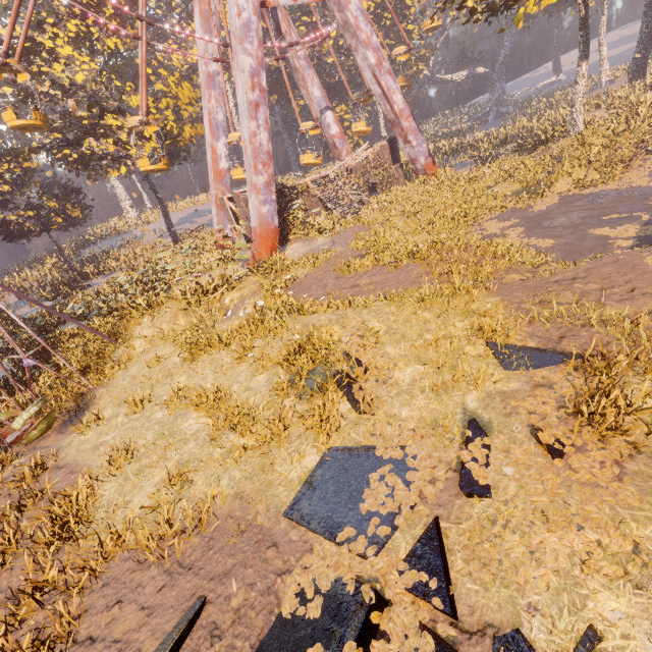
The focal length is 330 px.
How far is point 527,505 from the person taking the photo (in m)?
3.84

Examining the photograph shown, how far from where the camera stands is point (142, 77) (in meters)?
18.5

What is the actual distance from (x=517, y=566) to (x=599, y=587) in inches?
27.4

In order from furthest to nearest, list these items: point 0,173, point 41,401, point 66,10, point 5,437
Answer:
point 0,173 > point 66,10 > point 5,437 > point 41,401

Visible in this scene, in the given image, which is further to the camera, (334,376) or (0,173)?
(0,173)

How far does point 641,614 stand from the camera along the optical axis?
9.75ft

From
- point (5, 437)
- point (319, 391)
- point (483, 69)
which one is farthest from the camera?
point (483, 69)

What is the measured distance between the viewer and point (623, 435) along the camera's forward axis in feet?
13.9

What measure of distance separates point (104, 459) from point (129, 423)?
3.92 feet

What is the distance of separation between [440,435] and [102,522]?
6.22 m

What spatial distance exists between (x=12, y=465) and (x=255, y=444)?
7267mm

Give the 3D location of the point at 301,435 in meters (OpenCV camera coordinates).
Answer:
(-0.49, 2.15, 6.41)

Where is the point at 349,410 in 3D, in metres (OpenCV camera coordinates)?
(0.49, 1.71, 6.63)

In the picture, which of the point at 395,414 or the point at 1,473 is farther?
the point at 1,473

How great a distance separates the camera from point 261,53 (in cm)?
1712

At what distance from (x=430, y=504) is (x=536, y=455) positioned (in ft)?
5.10

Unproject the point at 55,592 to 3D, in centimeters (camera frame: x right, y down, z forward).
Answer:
(-419, 413, 505)

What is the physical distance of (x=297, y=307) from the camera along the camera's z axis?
10234mm

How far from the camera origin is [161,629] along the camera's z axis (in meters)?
4.16

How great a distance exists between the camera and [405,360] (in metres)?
6.96

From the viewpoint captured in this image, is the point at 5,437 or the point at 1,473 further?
the point at 5,437

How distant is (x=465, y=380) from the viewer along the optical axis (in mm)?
5949

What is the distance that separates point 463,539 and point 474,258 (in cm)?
879
